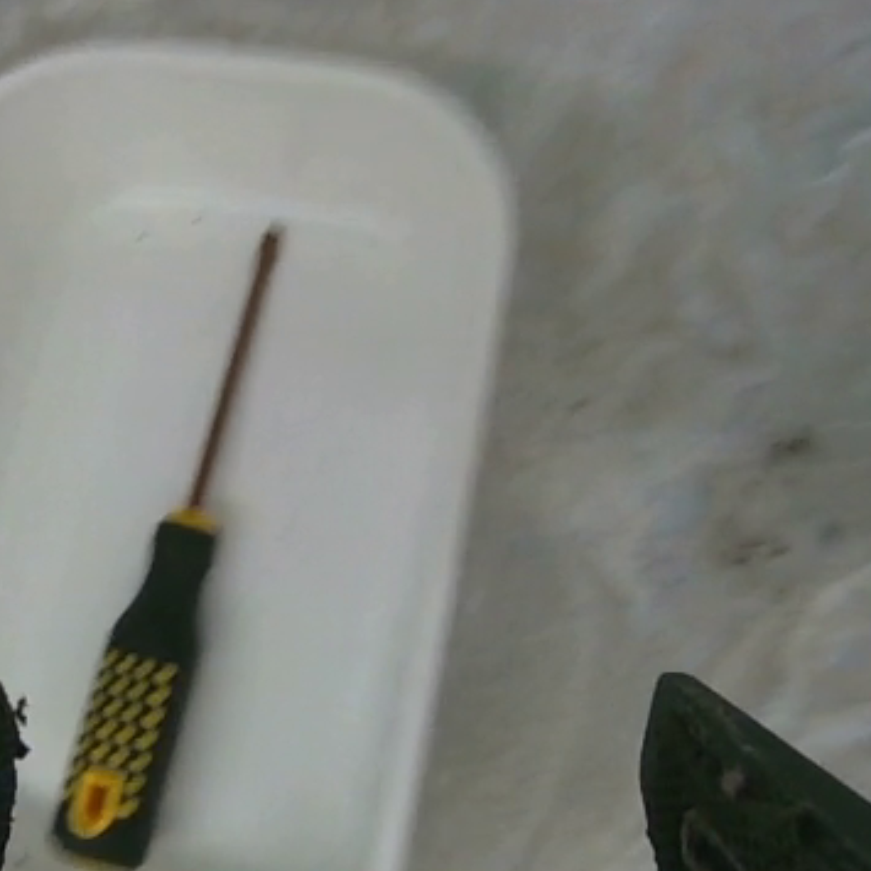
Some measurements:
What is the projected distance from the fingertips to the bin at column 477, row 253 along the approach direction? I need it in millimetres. Approx. 156 millimetres.
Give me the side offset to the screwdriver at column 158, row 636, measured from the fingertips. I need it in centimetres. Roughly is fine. Left by 4 centimetres.
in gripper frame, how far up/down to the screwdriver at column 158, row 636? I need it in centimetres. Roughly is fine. Down by 10 centimetres.
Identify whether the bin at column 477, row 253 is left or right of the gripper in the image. Right.
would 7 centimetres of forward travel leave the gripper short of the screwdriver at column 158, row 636 Yes.
